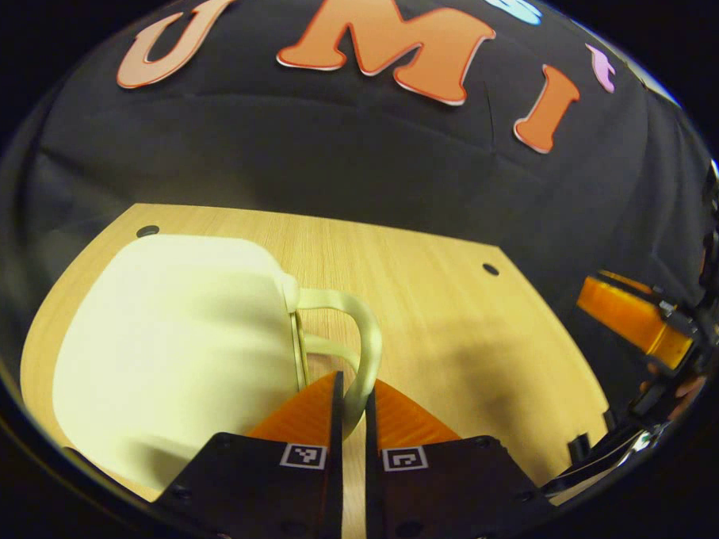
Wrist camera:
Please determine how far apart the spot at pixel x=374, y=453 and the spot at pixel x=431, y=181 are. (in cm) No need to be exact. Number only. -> 59
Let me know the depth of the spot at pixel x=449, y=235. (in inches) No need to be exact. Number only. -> 27
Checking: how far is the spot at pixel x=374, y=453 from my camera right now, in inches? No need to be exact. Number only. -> 3
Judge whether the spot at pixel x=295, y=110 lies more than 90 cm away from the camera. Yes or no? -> no
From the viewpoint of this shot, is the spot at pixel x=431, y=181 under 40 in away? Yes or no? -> yes
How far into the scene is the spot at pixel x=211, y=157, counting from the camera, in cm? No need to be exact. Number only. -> 44
